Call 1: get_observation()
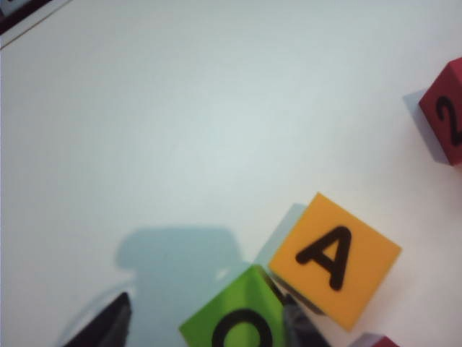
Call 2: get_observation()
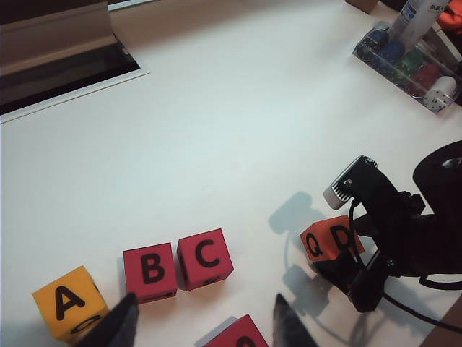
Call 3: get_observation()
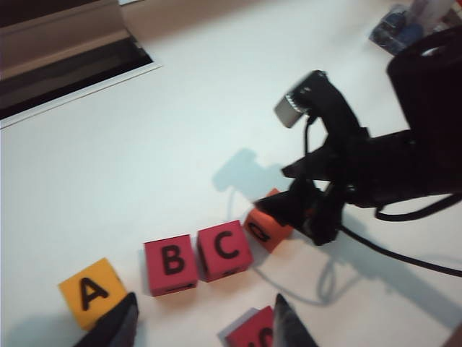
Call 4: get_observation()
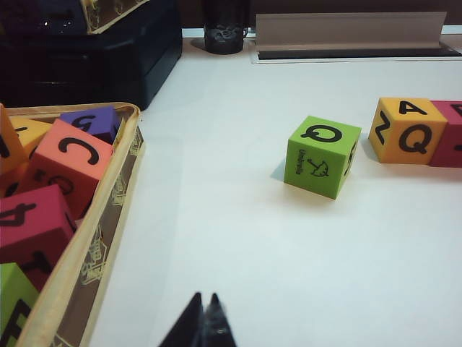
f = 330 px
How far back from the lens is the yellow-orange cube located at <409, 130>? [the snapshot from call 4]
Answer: Somewhere near 31.8 centimetres.
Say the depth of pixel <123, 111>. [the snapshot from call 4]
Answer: It's roughly 34.2 centimetres from the lens.
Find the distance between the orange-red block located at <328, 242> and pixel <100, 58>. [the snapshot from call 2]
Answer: Around 45.2 centimetres.
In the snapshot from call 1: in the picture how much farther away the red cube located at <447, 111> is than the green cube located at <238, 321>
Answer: Roughly 3.5 centimetres farther from the camera.
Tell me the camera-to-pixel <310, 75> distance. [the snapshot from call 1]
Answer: Pixel <310, 75> sits about 25.5 centimetres away.
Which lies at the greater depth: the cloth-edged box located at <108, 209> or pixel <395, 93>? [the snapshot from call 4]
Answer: Pixel <395, 93>, it's more distant.
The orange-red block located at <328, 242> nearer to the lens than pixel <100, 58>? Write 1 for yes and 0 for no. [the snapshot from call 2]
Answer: 1
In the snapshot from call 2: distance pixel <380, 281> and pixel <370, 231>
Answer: About 7.2 centimetres.
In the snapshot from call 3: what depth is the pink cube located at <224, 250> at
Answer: Depth: 36.4 centimetres.
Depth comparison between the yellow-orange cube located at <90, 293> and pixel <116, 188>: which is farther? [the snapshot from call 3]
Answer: Pixel <116, 188>, I'd say.
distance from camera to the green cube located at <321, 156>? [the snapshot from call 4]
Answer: Close to 27.9 centimetres.
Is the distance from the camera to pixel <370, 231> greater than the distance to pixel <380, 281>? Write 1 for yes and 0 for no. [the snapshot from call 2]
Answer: 1
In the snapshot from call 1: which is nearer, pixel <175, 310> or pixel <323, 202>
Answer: I'd say pixel <323, 202>.
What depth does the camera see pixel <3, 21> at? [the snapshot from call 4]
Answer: 37.9 centimetres.
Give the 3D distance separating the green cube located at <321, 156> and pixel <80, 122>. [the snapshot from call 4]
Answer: Around 22.5 centimetres.
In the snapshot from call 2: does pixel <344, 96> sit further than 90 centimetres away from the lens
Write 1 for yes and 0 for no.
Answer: 0
